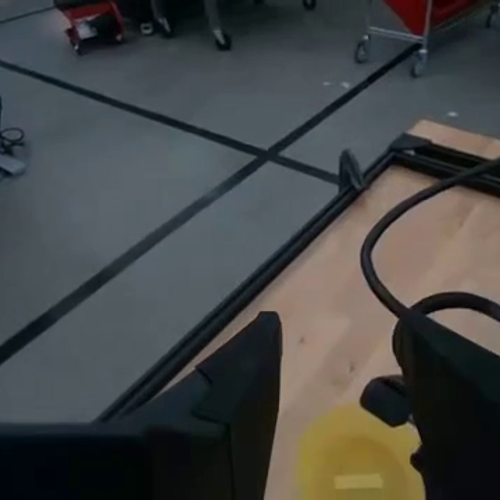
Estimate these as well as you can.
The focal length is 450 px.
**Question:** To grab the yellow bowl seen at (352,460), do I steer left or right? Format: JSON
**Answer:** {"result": "right"}

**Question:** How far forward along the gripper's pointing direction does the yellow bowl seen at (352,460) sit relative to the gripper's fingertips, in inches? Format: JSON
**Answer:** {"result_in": 9.8}

